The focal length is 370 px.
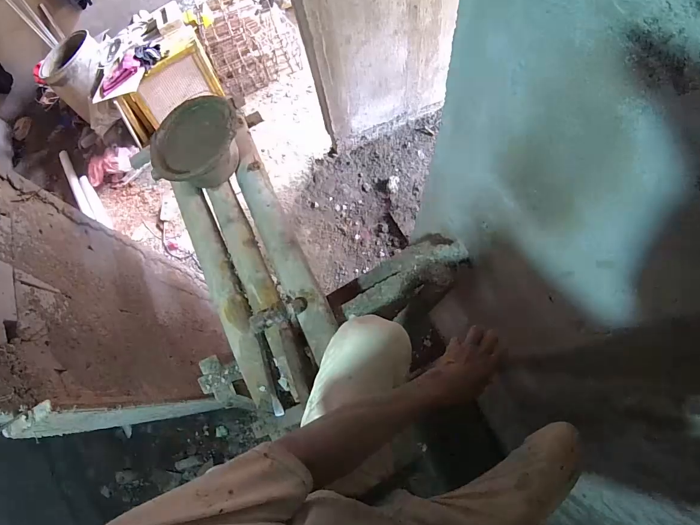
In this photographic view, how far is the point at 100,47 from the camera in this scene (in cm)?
230.1

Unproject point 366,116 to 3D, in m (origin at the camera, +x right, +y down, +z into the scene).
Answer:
(0.111, -0.926, 2.225)

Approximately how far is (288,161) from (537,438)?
7.914ft

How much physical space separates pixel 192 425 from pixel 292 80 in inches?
107.05

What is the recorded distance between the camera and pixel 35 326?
0.57m

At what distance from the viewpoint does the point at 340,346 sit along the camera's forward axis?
1.710 ft

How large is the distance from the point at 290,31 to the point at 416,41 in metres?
1.34

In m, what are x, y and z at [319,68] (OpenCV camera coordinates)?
(-0.140, -0.975, 1.665)

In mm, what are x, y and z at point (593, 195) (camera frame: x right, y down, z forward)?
(312, -91, 395)

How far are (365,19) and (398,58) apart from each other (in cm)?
43.1

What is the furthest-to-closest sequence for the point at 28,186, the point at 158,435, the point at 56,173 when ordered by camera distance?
1. the point at 56,173
2. the point at 158,435
3. the point at 28,186

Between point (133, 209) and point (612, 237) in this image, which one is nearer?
point (612, 237)

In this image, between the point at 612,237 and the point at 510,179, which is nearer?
the point at 612,237

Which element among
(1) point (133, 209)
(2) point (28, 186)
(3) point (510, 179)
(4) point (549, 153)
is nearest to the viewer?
(4) point (549, 153)

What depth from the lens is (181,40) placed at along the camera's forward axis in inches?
90.38

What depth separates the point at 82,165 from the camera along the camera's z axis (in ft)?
9.17

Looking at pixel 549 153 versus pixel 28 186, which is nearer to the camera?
pixel 549 153

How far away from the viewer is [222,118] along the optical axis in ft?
2.75

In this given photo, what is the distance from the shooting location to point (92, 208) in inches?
97.86

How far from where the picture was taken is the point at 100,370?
73.2cm

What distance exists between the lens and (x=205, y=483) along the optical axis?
227 mm

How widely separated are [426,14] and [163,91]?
1.96 metres

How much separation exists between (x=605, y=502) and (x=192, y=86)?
10.889 feet
